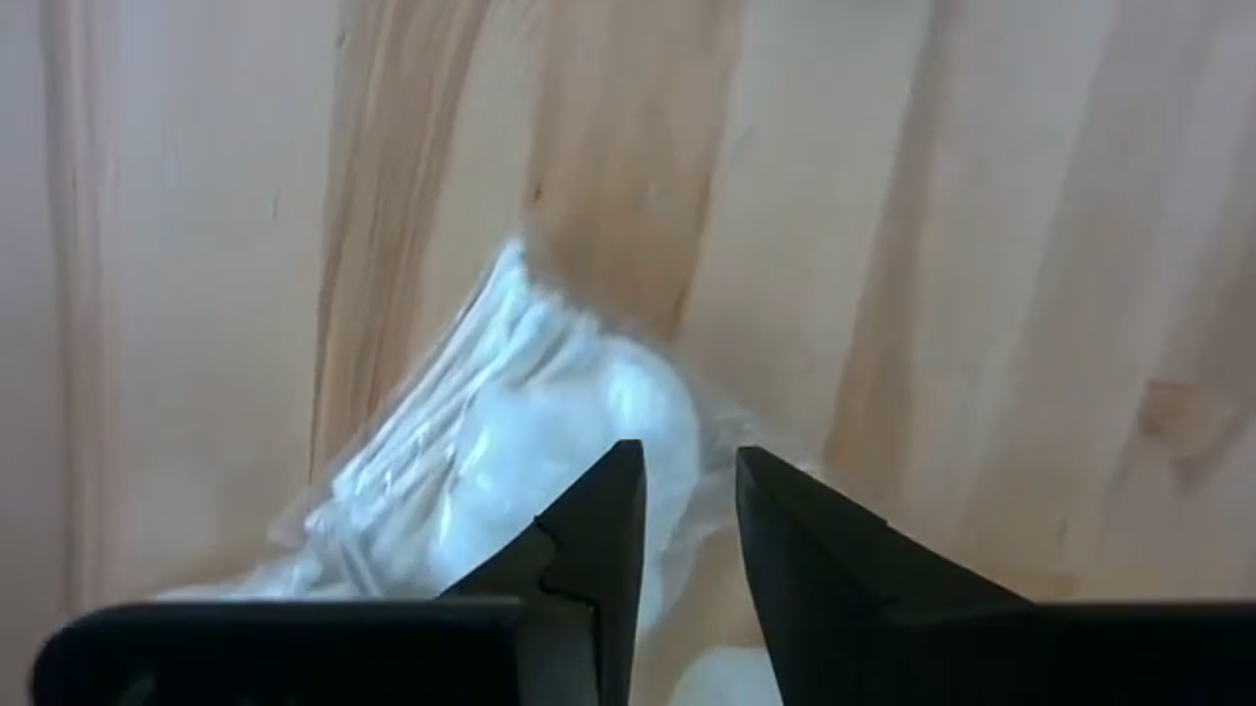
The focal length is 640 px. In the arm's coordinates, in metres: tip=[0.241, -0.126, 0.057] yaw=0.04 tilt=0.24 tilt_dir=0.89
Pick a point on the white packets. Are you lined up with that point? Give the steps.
White packets: at (611, 424)
Where the gripper would land: (653, 416)
Offset right in the image ≈ -0.010 m
Offset up in the image ≈ -0.002 m
Image right, in the arm's axes = (cos(yaw), sin(yaw)) = (cos(0.04), sin(0.04)) = (0.999, 0.040)
Image up, in the arm's axes = (-sin(yaw), cos(yaw)) = (-0.040, 0.999)
Move = offset right × image right + offset up × image up = -0.010 × (0.999, 0.040) + (-0.002) × (-0.040, 0.999) = (-0.010, -0.002) m
Goal = tip + move = (0.241, -0.126) + (-0.010, -0.002) = (0.231, -0.128) m
Distance to move = √((-0.010)² + (-0.002)²) = 0.010 m
Lined up (within 0.02 m)? 0.010 < 0.02, so yes
